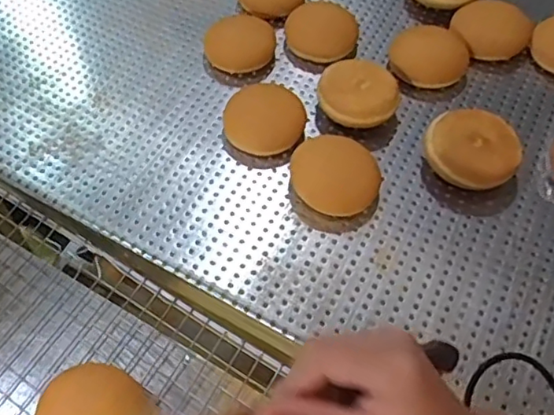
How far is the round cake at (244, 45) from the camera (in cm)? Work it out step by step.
Edges: (203, 45), (276, 45)
True size: about 10.2 cm
Apparent size = 276 - 203 = 73 px
Focal length: about 580 px
Depth = focal length * true size / apparent size = 580 * 10.2 / 73 = 81.0 cm
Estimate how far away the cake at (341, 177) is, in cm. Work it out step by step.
Edges: (290, 177), (381, 177)
True size: about 10.5 cm
Apparent size = 381 - 290 = 91 px
Depth = focal length * true size / apparent size = 580 * 10.5 / 91 = 66.9 cm
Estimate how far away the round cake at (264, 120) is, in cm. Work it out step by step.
Edges: (222, 120), (307, 120)
True size: about 10.5 cm
Apparent size = 307 - 222 = 85 px
Depth = focal length * true size / apparent size = 580 * 10.5 / 85 = 71.6 cm
